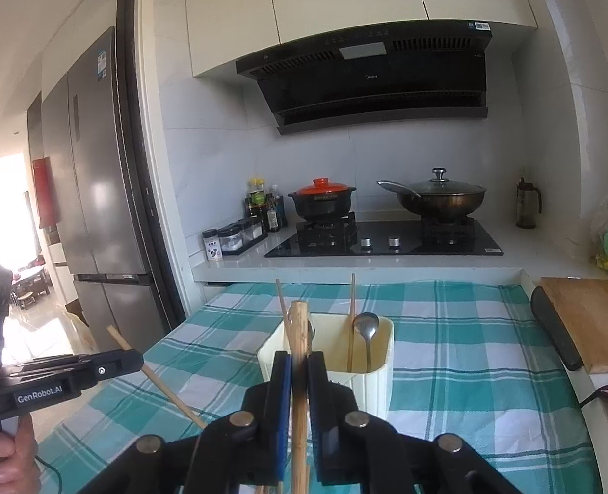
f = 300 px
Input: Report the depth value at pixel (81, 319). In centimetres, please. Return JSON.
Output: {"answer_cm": 150.4}
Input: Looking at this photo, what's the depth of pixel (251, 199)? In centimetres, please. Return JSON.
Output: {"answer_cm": 132.1}
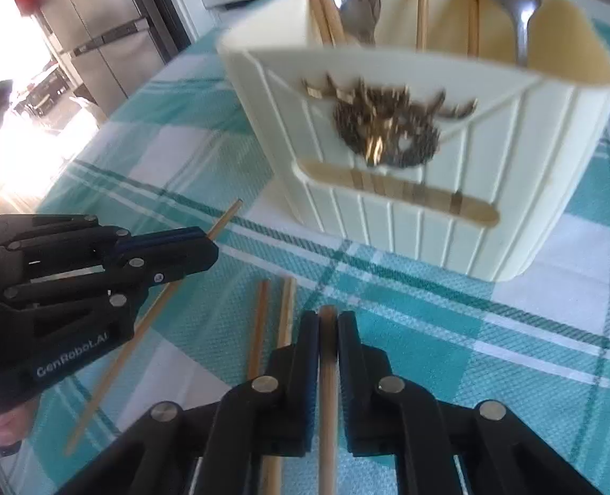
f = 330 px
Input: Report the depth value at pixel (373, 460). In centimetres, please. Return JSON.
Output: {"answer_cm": 13.1}
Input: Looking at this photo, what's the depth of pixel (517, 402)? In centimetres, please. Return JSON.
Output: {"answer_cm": 12.3}
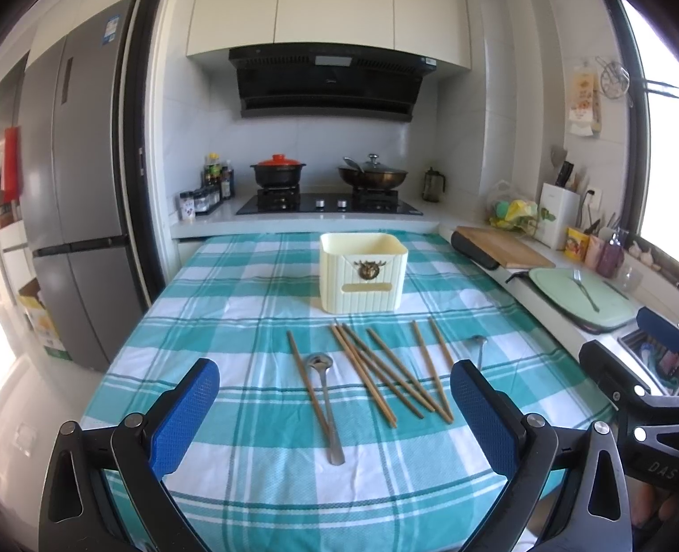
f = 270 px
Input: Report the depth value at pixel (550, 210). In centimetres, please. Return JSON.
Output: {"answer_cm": 82.9}
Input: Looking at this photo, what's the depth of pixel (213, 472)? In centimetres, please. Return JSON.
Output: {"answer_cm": 22.5}
